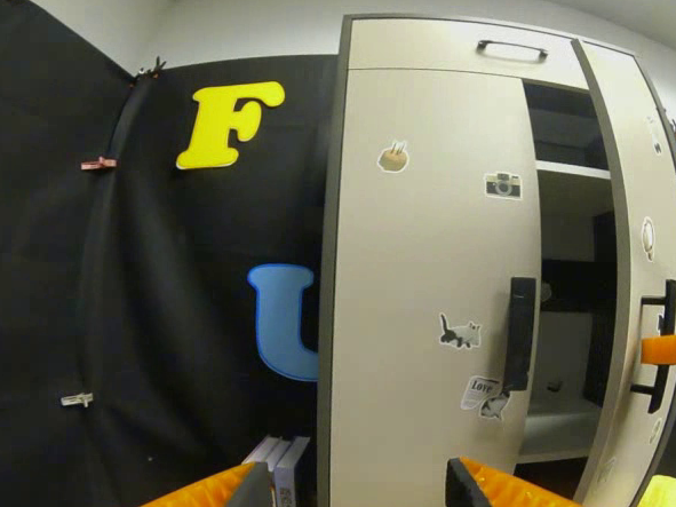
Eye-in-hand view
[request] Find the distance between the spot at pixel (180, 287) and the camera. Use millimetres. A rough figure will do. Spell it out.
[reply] eight hundred sixty-one millimetres
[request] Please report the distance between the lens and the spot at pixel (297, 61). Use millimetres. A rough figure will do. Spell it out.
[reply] nine hundred seventy-five millimetres
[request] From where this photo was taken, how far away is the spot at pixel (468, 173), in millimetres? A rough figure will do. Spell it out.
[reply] four hundred thirty-three millimetres
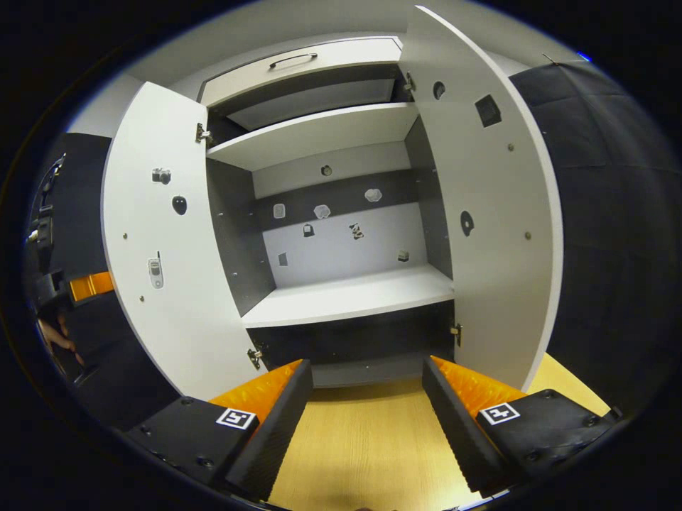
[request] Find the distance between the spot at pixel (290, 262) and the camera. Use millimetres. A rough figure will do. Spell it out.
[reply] six hundred sixty-five millimetres
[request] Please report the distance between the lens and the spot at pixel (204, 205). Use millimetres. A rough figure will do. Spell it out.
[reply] four hundred two millimetres
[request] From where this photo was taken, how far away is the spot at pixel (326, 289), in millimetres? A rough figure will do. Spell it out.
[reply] five hundred seventy-four millimetres
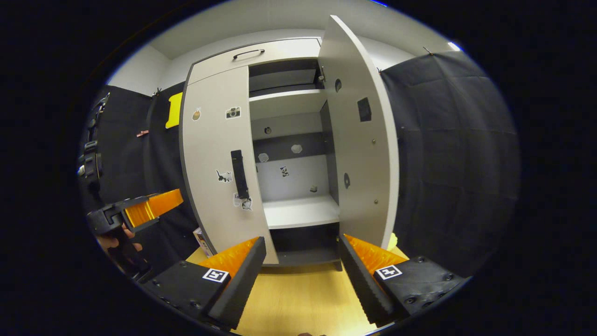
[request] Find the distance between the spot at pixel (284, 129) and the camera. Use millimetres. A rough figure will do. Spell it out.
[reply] six hundred twenty millimetres
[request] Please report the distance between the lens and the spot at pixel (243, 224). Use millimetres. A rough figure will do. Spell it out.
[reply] three hundred seventy-eight millimetres
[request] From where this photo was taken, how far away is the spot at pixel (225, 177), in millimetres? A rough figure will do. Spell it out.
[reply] three hundred fifty-one millimetres
